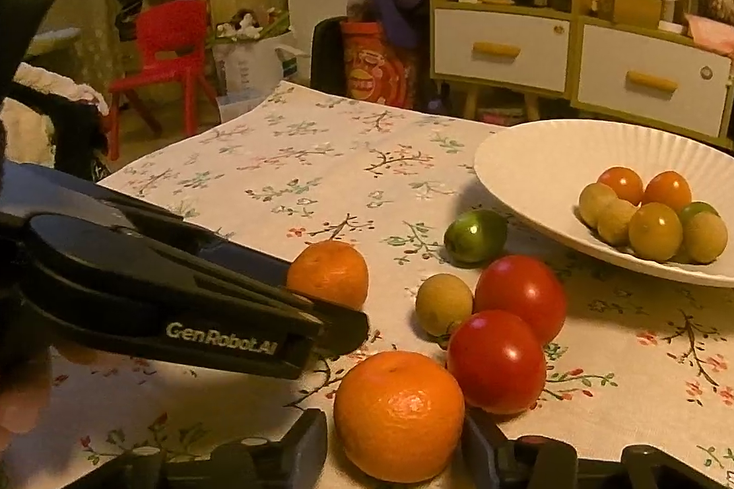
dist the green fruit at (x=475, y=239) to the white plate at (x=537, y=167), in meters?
About 0.092 meters.
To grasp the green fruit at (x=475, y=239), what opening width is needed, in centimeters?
About 3.2 centimeters, judging by the image.
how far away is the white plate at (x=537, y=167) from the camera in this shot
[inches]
The white plate at (x=537, y=167) sits about 11.6 inches away.
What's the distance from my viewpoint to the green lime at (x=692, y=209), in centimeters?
The camera is 23.7 centimeters from the green lime at (x=692, y=209).
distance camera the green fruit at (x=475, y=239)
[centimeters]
Its depth is about 24.2 centimeters.
